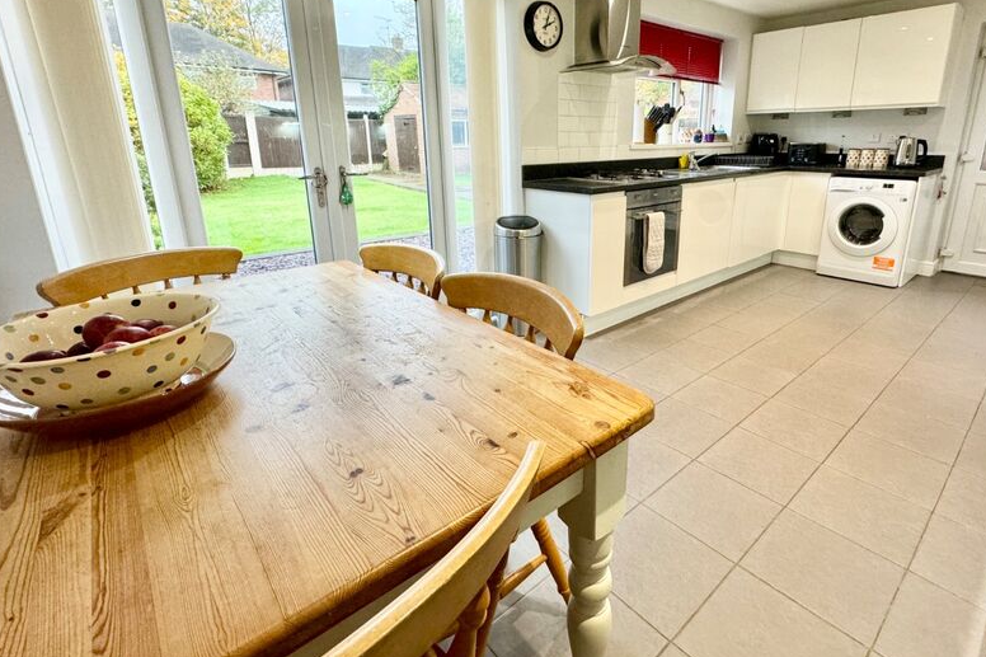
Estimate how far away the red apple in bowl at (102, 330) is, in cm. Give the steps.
Endpoints: (86, 346), (120, 317)
Actual size ≈ 6.6 cm
Size in the image = √((120 − 86)² + (346 − 317)²) = 45 px
Focal length ≈ 480 px
Distance from the camera = focal length × actual size / size in the image = 480 × 6.6 / 45 = 70.4 cm
